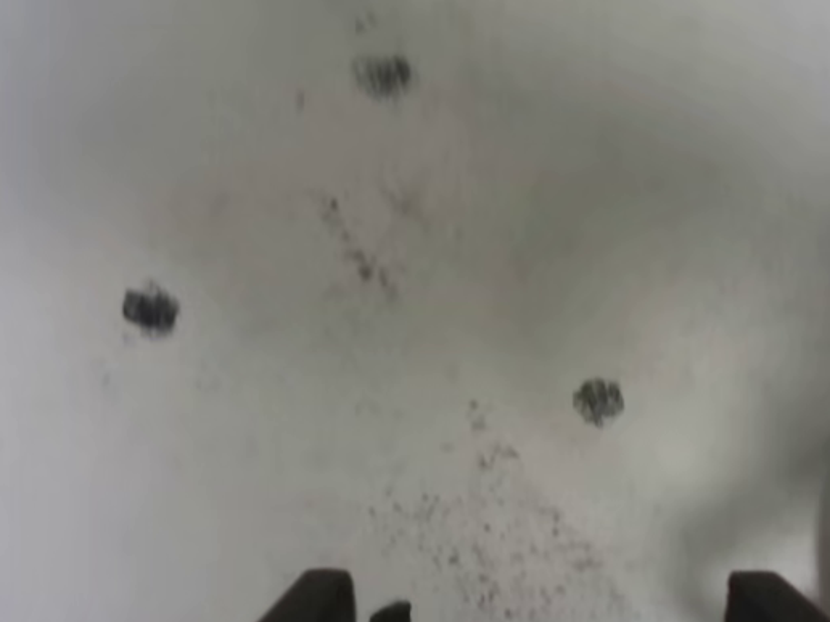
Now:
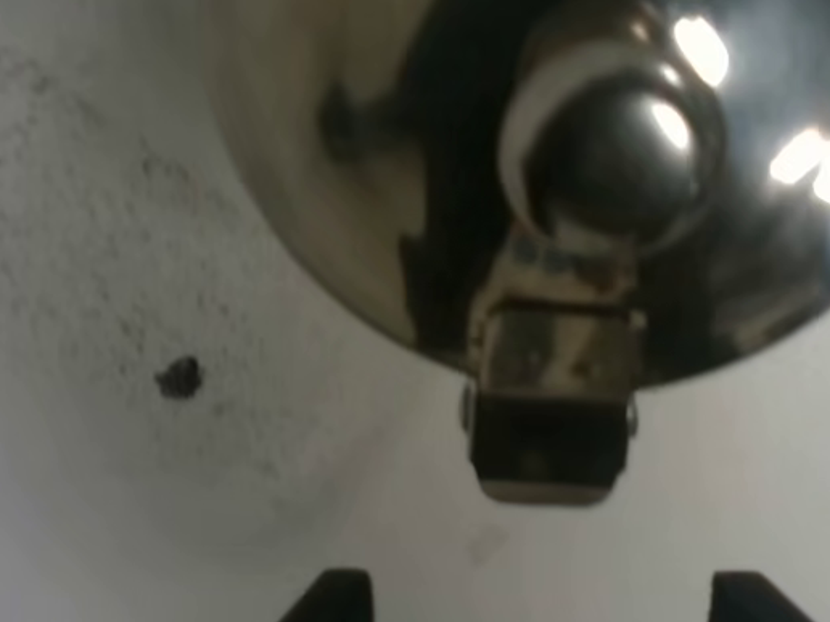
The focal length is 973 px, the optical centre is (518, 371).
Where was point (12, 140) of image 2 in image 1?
[532, 594]
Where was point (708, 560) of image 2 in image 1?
out of view
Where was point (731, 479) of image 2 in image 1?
out of view
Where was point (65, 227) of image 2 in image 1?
out of view
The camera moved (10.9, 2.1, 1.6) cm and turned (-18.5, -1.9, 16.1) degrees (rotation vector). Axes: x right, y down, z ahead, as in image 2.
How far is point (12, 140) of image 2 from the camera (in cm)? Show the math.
Match in image 1: (532, 594)
Lens distortion: small
With the camera's turn undone = (532, 594) rotated by (18.5, 1.9, -16.1) degrees = (580, 263)
Disparity in x = 580 - 12 = 568 px
Pixels from centre = 580 - 518 = 62 px
Depth = (focal length · move right - pixels from centre · move ahead) / disparity = (973 · 10.9 - 62 · 1.6) / 568 = (10605.7 - 99.2) / 568 = 10506.5 / 568 = 18.5 cm
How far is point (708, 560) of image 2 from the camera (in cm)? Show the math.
Match in image 1: out of view, so can't triangulate
Estimated depth ≈ 23.0 cm
